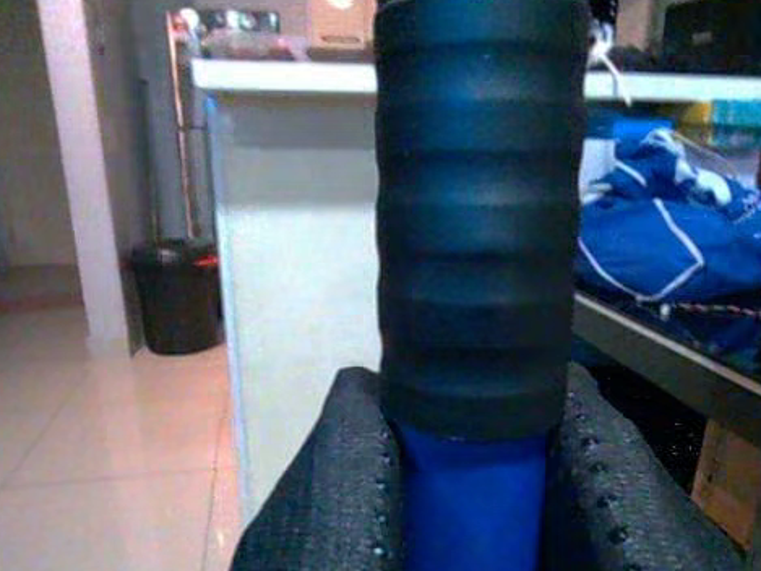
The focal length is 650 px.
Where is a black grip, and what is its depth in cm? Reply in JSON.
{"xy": [482, 33], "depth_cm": 6.4}
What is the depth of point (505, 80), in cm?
6.5
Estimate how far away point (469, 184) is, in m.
0.066
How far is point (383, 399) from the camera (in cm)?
7.7
